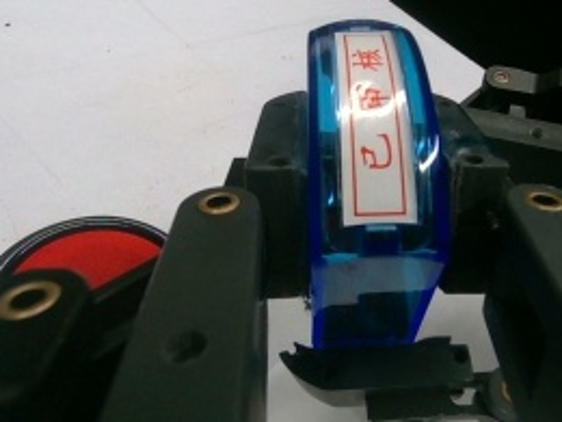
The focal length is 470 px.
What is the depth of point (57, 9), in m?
0.270
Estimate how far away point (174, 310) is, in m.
0.056
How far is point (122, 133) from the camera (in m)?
0.225
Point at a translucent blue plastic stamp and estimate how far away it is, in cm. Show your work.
Position in the image: (375, 165)
Edge pixels: (310, 183), (446, 183)
Size in the image = 446 - 310 = 136 px
True size ≈ 2.5 cm
Depth = focal length * true size / size in the image = 470 * 2.5 / 136 = 8.6 cm
